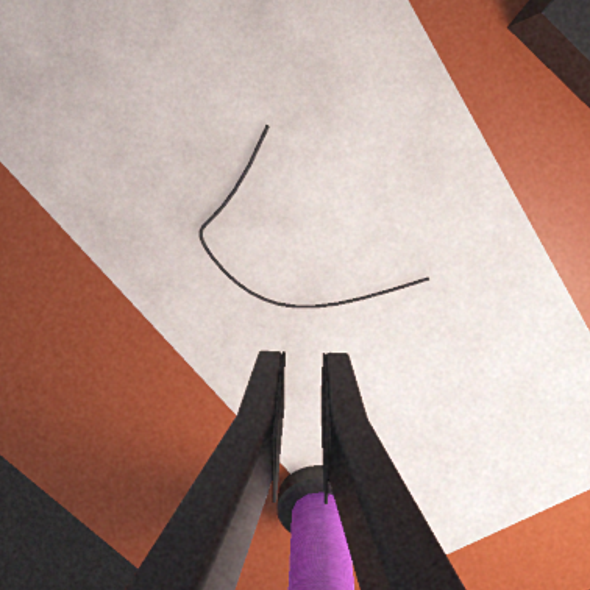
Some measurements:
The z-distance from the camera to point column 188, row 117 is 326mm.
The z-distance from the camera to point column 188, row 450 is 458mm.
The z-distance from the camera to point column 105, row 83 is 318mm.
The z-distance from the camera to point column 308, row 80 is 312mm.
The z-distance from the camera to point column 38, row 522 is 1380mm.
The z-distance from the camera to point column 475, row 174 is 335mm.
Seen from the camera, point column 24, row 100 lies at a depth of 325mm.
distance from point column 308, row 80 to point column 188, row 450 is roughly 373mm
